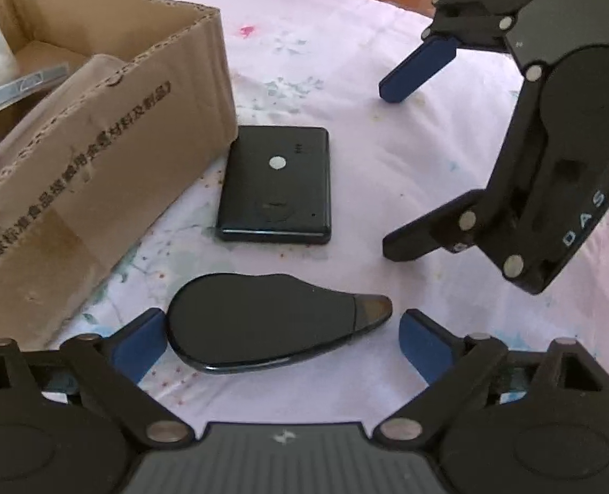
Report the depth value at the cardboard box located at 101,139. about 11.6 cm
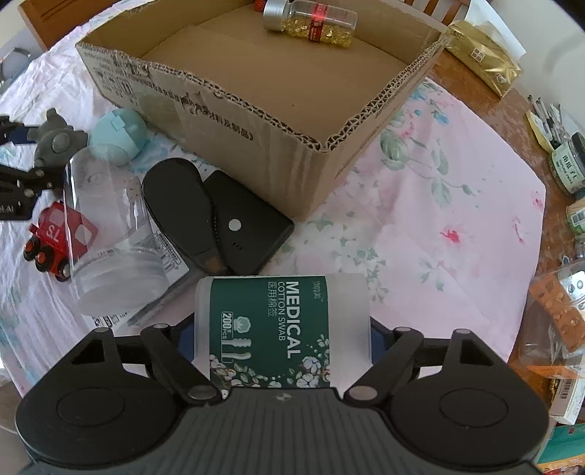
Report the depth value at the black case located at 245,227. about 16.4 cm
